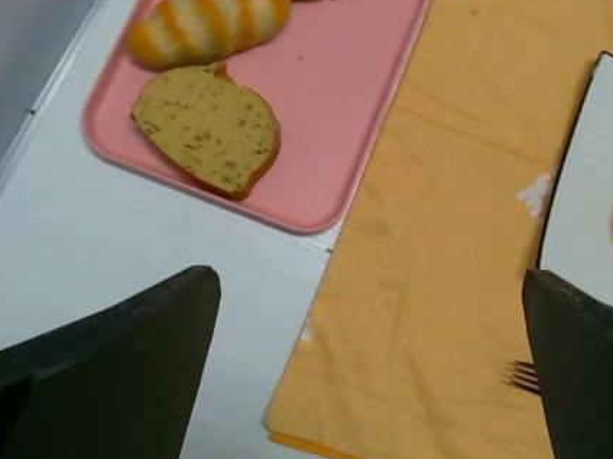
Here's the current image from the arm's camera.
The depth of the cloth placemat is 452 mm.
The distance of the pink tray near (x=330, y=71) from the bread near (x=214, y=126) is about 110 mm.
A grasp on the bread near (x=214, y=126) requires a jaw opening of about 112 mm.
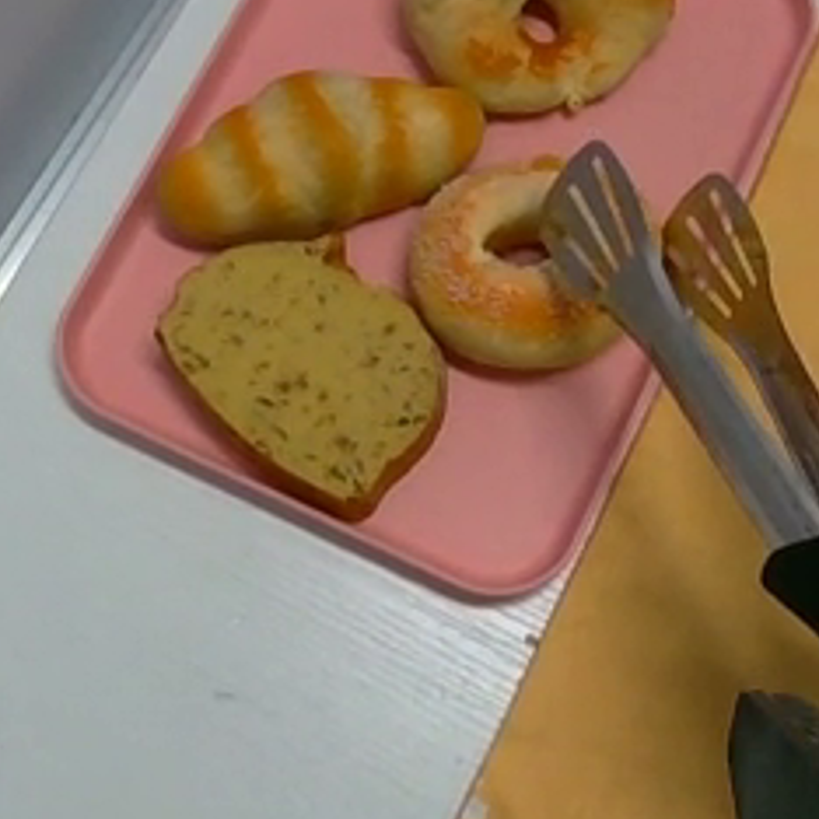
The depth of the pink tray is 536 mm.
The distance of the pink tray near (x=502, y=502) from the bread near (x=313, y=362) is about 91 mm.
